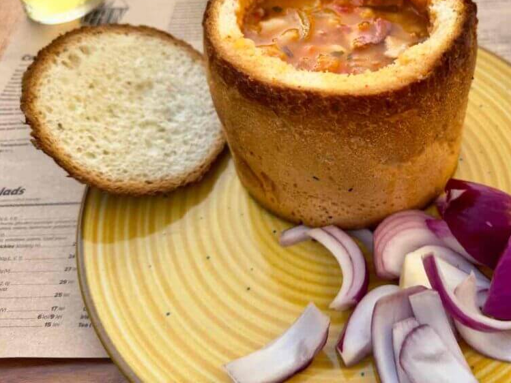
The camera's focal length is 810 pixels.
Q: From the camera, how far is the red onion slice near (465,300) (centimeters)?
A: approximately 34.7cm
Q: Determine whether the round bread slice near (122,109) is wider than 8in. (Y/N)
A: N
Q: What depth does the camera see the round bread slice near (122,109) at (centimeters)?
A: approximately 44.1cm
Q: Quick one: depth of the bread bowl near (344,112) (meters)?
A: approximately 0.343m
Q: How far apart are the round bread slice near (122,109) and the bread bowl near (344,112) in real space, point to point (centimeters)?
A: approximately 15.6cm
